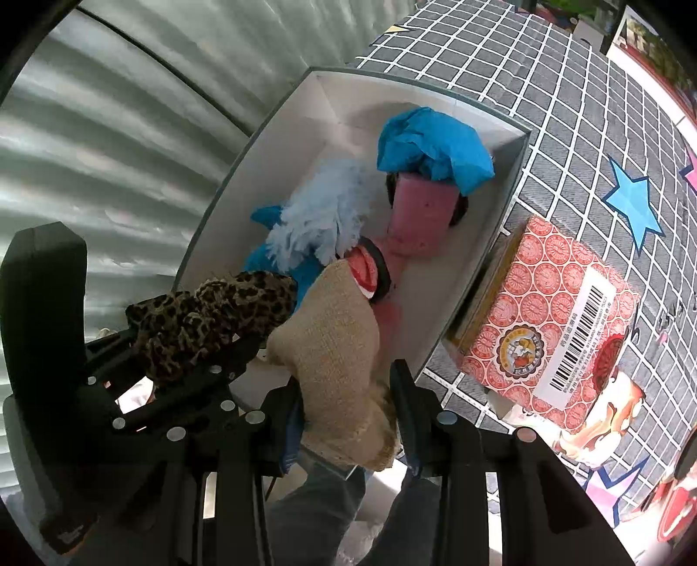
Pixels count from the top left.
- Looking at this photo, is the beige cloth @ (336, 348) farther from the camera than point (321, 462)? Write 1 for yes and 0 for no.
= 0
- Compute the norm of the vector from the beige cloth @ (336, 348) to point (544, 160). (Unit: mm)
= 307
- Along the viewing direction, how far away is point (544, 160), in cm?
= 21.4
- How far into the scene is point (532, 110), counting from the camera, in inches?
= 8.4
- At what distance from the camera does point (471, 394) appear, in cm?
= 22.8
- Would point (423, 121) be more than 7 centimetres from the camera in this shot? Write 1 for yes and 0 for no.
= 1
